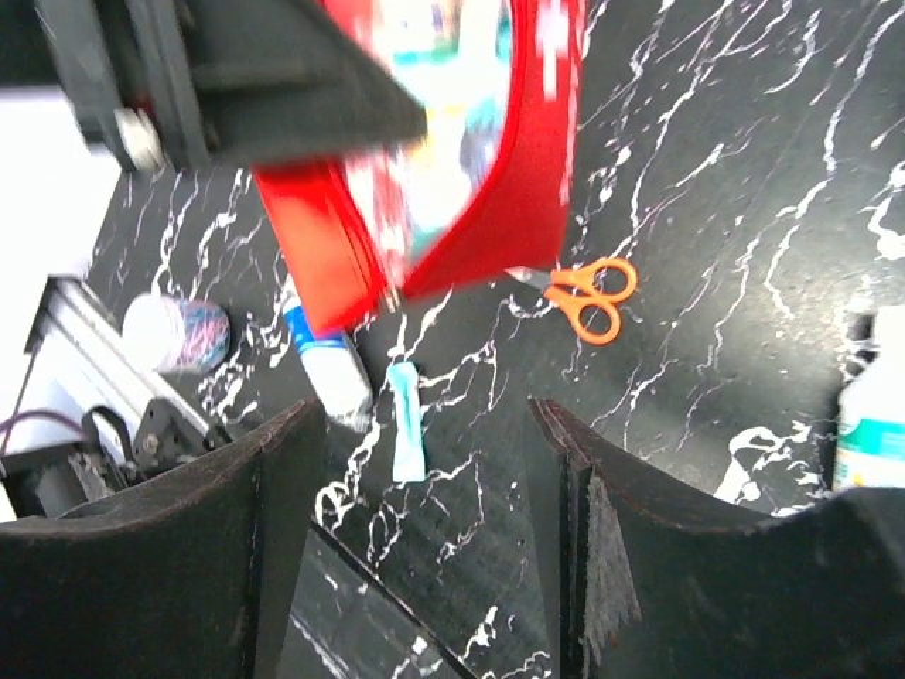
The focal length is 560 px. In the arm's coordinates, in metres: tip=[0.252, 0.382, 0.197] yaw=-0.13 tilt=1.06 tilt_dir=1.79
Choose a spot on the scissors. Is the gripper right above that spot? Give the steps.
Scissors: pixel (555, 283)
Going straight down, the gripper lands at: (601, 397)
Offset right in the image ≈ -0.025 m
Offset up in the image ≈ 0.064 m
Image right, in the arm's axes = (cos(yaw), sin(yaw)) = (cos(-0.13), sin(-0.13)) = (0.992, -0.130)
Image up, in the arm's axes = (-sin(yaw), cos(yaw)) = (0.130, 0.992)
Move = offset right · image right + offset up · image up = -0.025 · (0.992, -0.130) + 0.064 · (0.130, 0.992) = (-0.016, 0.067) m
Target = tip + move = (0.252, 0.382) + (-0.016, 0.067) = (0.236, 0.449) m
Length of the move = √((-0.016)² + 0.067²) = 0.069 m
Lined up (within 0.02 m)? 0.069 ≥ 0.02, so no
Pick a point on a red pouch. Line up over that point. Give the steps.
Red pouch: pixel (511, 222)
Going straight down, the gripper lands at: (601, 397)
Offset right in the image ≈ 0.005 m, ignoring height (the point only appears left of the landing spot because of the viewpoint)
Offset up in the image ≈ 0.061 m
Image right, in the arm's axes = (cos(yaw), sin(yaw)) = (cos(-0.13), sin(-0.13)) = (0.992, -0.130)
Image up, in the arm's axes = (-sin(yaw), cos(yaw)) = (0.130, 0.992)
Move = offset right · image right + offset up · image up = 0.005 · (0.992, -0.130) + 0.061 · (0.130, 0.992) = (0.013, 0.060) m
Target = tip + move = (0.252, 0.382) + (0.013, 0.060) = (0.265, 0.442) m
Length of the move = √(0.013² + 0.060²) = 0.061 m
Already lined up (within 0.02 m)? 0.061 ≥ 0.02, so no
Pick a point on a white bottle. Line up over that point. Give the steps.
White bottle: pixel (871, 402)
Going straight down, the gripper lands at: (601, 397)
Offset right in the image ≈ 0.115 m
Offset up in the image ≈ -0.001 m
Image right, in the arm's axes = (cos(yaw), sin(yaw)) = (cos(-0.13), sin(-0.13)) = (0.992, -0.130)
Image up, in the arm's axes = (-sin(yaw), cos(yaw)) = (0.130, 0.992)
Move = offset right · image right + offset up · image up = 0.115 · (0.992, -0.130) + (-0.001) · (0.130, 0.992) = (0.114, -0.016) m
Target = tip + move = (0.252, 0.382) + (0.114, -0.016) = (0.366, 0.366) m
Length of the move = √(0.114² + (-0.016)²) = 0.115 m
Already lined up (within 0.02 m)? 0.115 ≥ 0.02, so no
